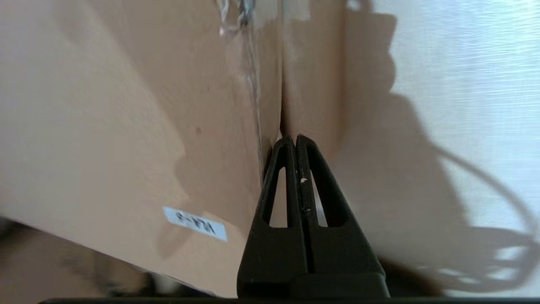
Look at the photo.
Of the two, the surface at (x=374, y=64) and the surface at (x=403, y=218), the one nearest the camera is the surface at (x=374, y=64).
Along the camera's viewing axis, the surface at (x=356, y=94) is 241 millimeters out.
As for the surface at (x=385, y=171) and the surface at (x=376, y=73), the farther away is the surface at (x=385, y=171).
From the lens, the surface at (x=368, y=58) is about 219 millimeters away.
The distance of the surface at (x=368, y=58) from the surface at (x=403, y=218) is about 186 millimeters.
The camera sees the surface at (x=359, y=100) at a depth of 243 millimeters.
